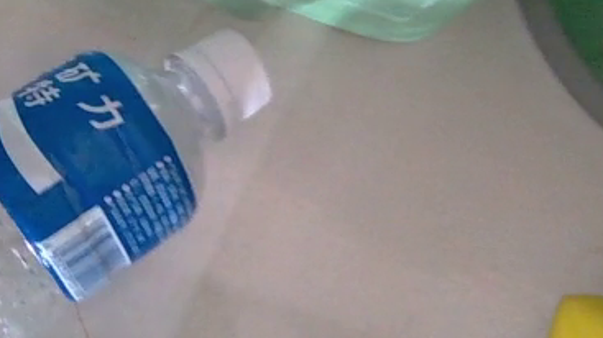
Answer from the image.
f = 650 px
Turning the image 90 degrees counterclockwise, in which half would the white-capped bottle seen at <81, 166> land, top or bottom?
bottom
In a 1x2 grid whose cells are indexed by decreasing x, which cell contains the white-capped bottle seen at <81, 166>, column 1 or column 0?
column 1
